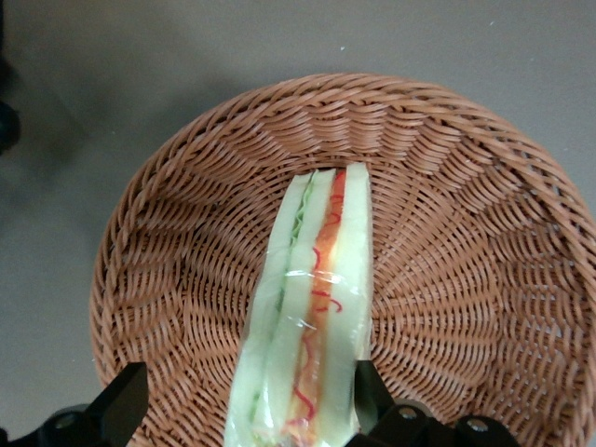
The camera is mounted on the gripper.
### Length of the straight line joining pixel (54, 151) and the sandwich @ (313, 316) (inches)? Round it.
9 in

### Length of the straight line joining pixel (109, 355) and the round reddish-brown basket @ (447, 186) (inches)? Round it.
9 in

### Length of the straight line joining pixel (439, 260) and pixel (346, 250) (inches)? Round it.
3 in

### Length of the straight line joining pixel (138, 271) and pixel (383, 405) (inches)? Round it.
7 in

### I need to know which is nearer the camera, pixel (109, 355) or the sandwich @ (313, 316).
the sandwich @ (313, 316)

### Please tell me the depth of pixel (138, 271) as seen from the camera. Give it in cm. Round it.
22 cm

